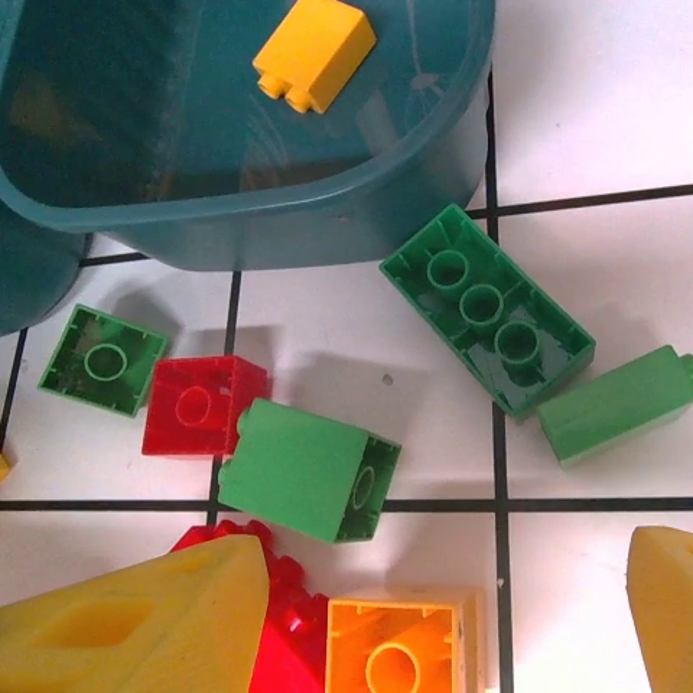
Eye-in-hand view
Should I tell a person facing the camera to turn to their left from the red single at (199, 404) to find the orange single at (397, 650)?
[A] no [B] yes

B

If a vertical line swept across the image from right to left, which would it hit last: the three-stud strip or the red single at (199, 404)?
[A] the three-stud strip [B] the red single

B

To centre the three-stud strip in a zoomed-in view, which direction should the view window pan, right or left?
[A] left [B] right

B

